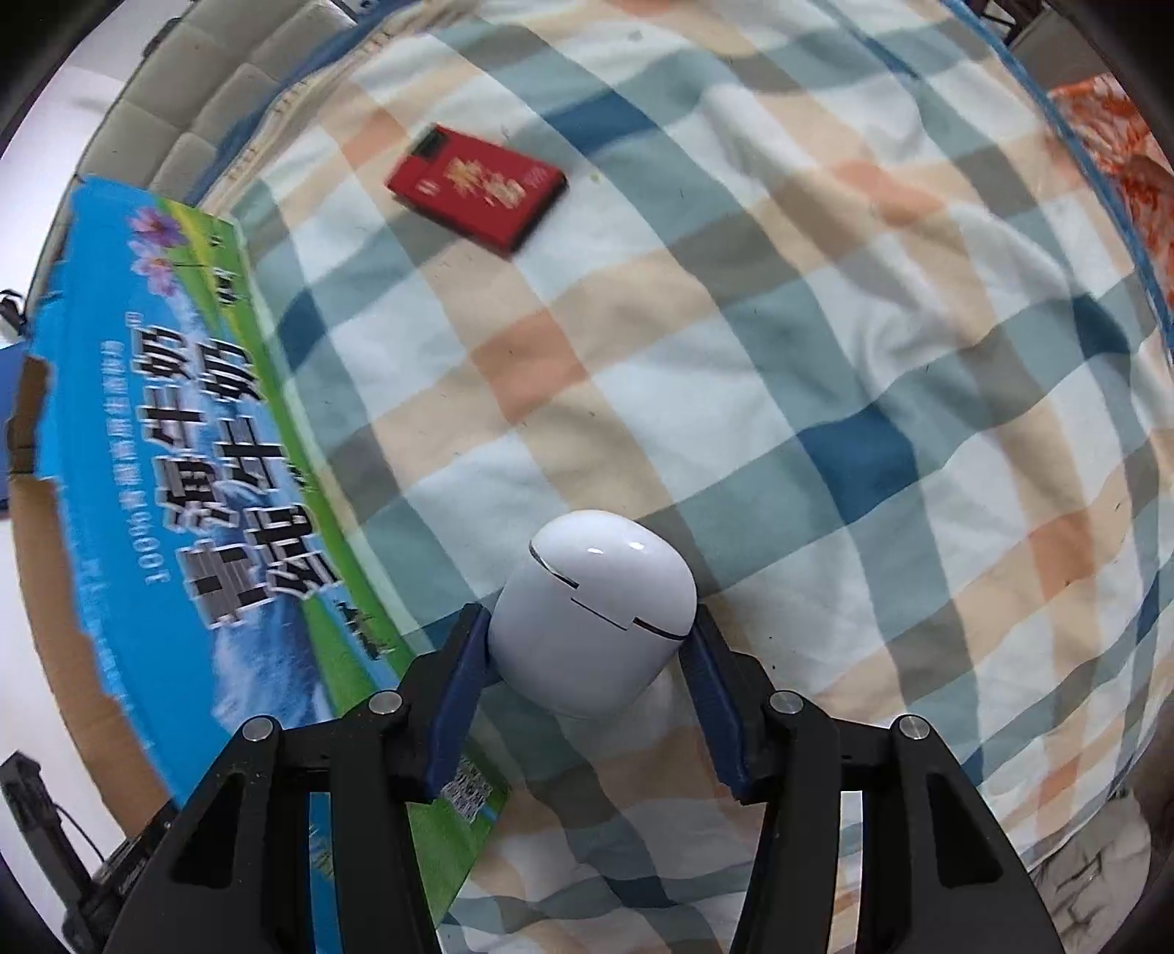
* **the white earbud case at pixel 595,610 width:** 46 millimeters
* **which nearer the red flat packet at pixel 478,188 vs the white earbud case at pixel 595,610:** the white earbud case
* **distance the white earbud case at pixel 595,610 to the red flat packet at pixel 478,188:** 149 millimeters
